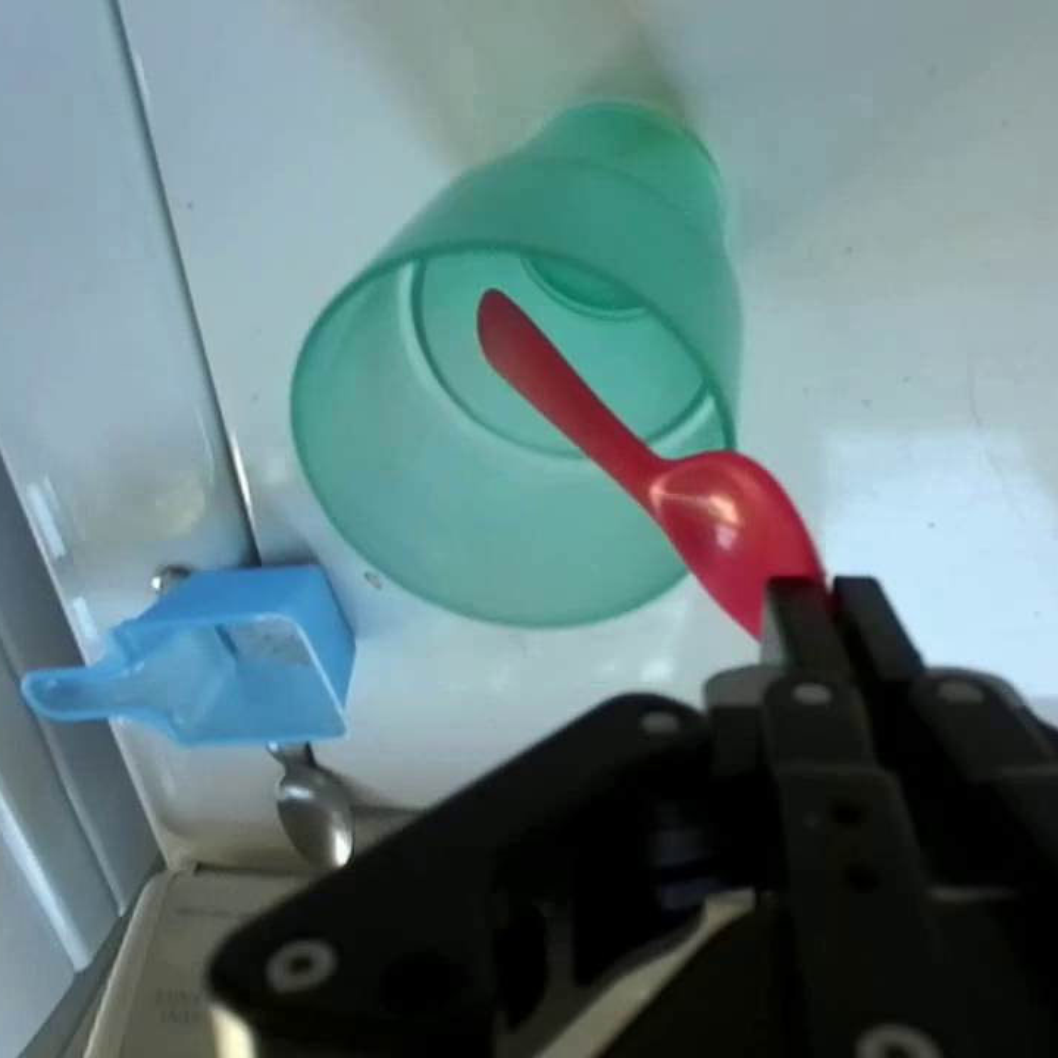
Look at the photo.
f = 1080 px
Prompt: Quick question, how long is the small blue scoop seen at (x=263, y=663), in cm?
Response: about 10.0 centimeters

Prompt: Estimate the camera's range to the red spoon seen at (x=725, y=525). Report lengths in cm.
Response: about 18.6 centimeters

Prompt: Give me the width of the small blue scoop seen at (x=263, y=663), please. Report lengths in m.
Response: about 0.070 meters

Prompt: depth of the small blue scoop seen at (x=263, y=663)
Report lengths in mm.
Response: about 451 millimeters

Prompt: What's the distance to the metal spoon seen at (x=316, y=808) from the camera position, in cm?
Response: about 49.5 centimeters

